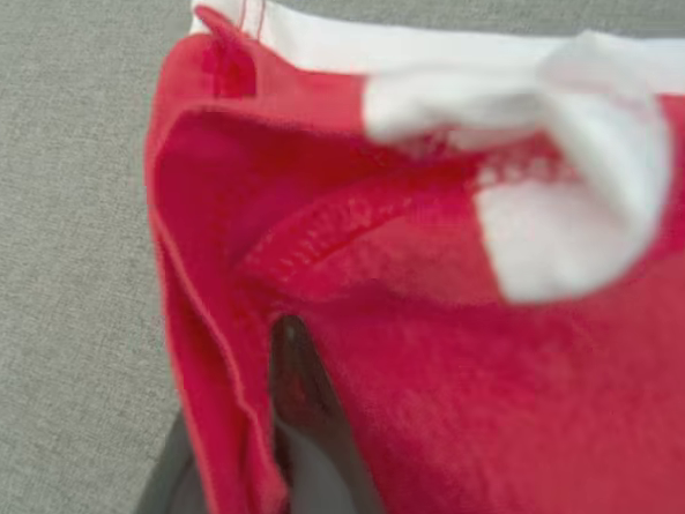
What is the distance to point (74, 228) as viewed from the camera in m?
0.210

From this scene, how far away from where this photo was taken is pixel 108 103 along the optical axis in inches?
9.26

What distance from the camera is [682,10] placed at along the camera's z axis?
0.200 meters

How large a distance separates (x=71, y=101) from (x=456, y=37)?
0.161 metres

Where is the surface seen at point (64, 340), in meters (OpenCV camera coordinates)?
(-0.099, 0.030, 0.190)

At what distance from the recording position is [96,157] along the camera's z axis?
22.2cm

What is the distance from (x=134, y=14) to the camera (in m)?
0.259

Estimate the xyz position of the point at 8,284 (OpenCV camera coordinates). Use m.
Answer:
(-0.130, 0.011, 0.205)

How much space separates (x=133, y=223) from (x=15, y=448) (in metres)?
0.090

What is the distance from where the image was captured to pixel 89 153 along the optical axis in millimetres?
225

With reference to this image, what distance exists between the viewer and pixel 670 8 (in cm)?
20.1

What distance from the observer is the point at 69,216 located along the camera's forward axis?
0.213 metres

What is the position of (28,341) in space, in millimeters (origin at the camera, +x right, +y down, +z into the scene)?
(-115, 31, 193)

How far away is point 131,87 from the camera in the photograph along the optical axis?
236 millimetres

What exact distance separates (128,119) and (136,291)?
0.261 ft
